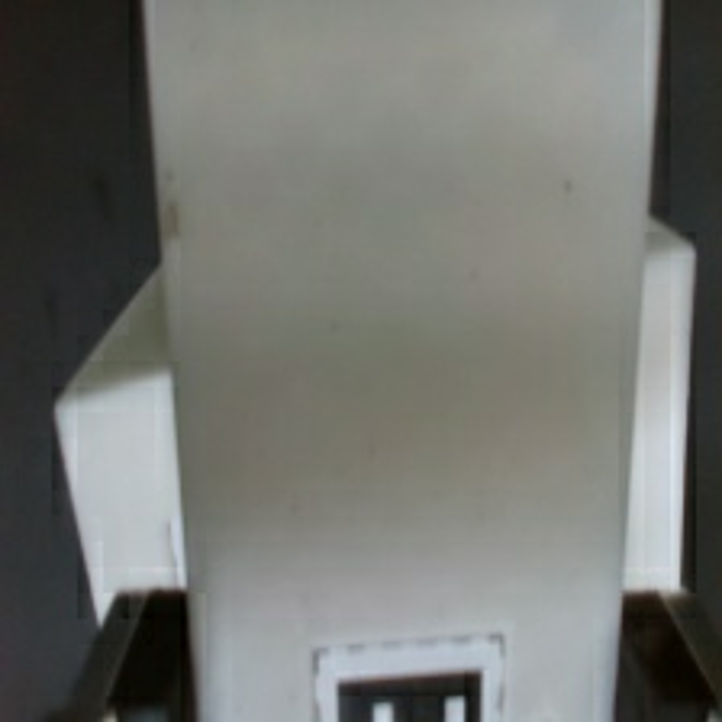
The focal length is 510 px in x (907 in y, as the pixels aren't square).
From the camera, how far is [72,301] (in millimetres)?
233

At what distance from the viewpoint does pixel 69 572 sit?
258mm

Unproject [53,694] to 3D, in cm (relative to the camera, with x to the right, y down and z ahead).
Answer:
(-16.6, 10.2, 27.1)

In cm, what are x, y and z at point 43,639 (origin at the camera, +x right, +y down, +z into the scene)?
(-16.7, 8.3, 26.5)

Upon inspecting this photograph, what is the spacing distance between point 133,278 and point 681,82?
24.6cm

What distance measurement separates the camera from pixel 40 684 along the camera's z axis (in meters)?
0.270

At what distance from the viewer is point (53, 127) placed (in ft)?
0.718

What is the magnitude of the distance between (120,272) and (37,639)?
125mm

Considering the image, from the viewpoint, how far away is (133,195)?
22.5 centimetres

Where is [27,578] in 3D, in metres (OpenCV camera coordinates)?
(-0.172, 0.064, 0.258)

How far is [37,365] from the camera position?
238mm

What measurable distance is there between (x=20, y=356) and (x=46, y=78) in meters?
0.074

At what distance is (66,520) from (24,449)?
0.027 m

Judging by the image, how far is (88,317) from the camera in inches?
9.23

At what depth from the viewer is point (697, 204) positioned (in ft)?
0.755

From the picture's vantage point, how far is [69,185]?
22.4 centimetres

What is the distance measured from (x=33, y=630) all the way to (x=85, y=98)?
0.518ft
